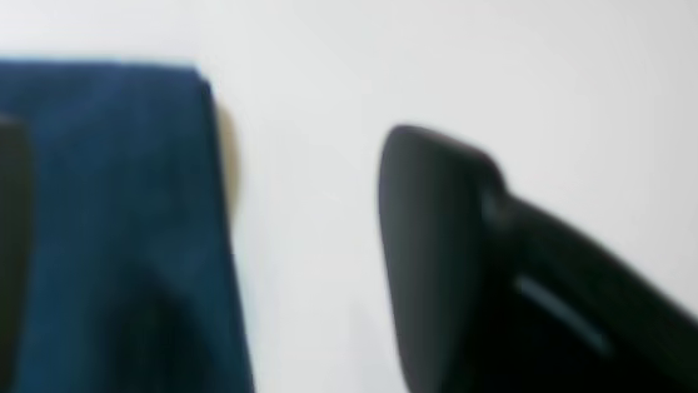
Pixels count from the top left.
Range to pixel (139,43)? [m] 0.158 m
How far away from the viewer does pixel (602,98) sit? [m] 0.181 m
Say the depth of pixel (218,217). [m] 0.151 m
Estimate how far pixel (175,158) lies from pixel (158,253) in the physical scene. [m] 0.022 m
How much is the distance from pixel (218,217) to pixel (237,297)? [m] 0.018 m
